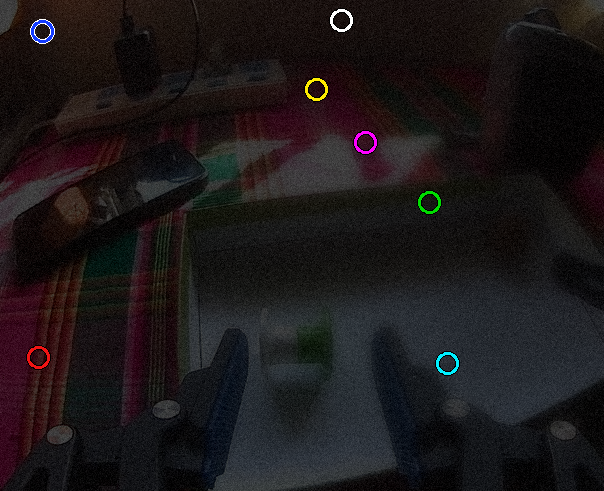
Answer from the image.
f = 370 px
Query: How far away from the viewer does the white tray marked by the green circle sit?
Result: 222 mm.
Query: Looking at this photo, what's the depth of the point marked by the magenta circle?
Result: 309 mm.
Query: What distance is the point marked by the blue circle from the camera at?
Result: 362 mm.
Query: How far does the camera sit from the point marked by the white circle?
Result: 433 mm.
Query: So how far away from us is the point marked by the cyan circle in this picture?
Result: 171 mm.
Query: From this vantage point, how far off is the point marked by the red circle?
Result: 169 mm.
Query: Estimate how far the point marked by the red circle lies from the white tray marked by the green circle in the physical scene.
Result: 258 mm.
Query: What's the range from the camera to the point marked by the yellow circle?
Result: 387 mm.
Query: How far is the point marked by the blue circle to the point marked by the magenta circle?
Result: 481 mm.
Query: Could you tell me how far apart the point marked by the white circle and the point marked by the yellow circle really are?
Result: 144 mm.
